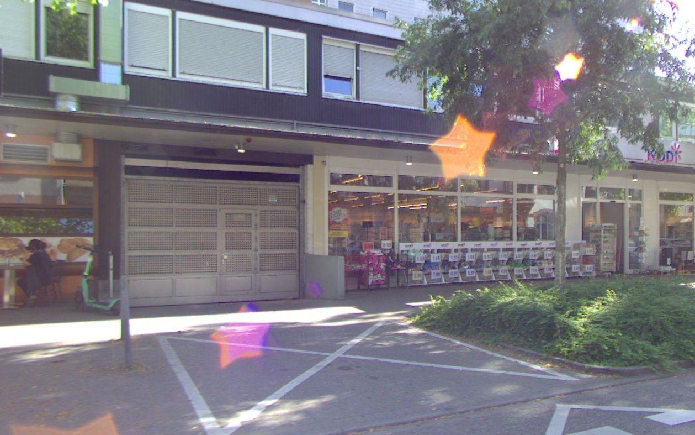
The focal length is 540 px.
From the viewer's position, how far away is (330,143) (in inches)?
519

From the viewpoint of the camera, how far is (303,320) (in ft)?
30.8

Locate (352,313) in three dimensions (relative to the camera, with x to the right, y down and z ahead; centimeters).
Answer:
(10, 172, 1010)

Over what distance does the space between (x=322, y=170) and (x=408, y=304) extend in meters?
4.82

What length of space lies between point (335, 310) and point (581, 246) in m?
10.8

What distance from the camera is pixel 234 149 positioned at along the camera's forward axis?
13.7 m

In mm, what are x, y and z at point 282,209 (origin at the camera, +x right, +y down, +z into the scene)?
(-1686, -187, 14502)

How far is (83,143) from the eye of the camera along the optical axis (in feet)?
40.4

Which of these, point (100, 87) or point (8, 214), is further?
point (8, 214)

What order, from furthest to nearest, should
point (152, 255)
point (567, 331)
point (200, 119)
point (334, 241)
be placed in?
point (334, 241) > point (152, 255) > point (200, 119) > point (567, 331)

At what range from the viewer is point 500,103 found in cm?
930

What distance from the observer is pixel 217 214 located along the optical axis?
1382 cm

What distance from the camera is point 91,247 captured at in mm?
10441

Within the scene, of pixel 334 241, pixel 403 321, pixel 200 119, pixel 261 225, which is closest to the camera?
pixel 403 321

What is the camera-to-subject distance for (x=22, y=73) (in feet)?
39.0

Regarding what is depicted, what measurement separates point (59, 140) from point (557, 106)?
31.5 ft

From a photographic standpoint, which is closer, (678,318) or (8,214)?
(678,318)

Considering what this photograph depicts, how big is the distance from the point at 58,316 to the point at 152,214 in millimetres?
4039

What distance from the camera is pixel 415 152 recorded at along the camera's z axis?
47.6 ft

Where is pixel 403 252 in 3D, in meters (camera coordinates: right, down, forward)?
(1.53, 0.93, 14.84)

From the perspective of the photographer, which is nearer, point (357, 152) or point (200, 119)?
point (200, 119)

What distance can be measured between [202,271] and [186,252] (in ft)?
1.88

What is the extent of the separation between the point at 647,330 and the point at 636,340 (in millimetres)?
410
